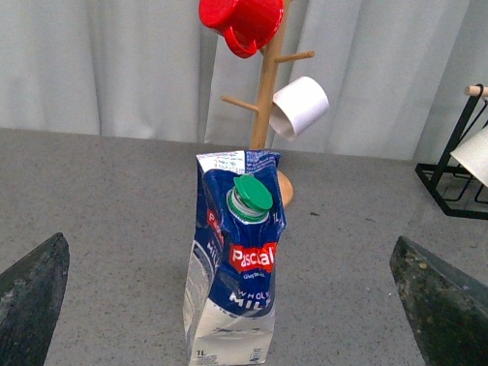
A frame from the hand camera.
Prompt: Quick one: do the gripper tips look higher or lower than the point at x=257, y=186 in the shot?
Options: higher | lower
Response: lower

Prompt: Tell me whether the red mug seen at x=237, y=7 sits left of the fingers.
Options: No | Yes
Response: No

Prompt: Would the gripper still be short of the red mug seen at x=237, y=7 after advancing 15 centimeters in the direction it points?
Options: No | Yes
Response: Yes

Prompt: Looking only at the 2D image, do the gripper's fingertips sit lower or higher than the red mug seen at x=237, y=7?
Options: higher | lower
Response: lower

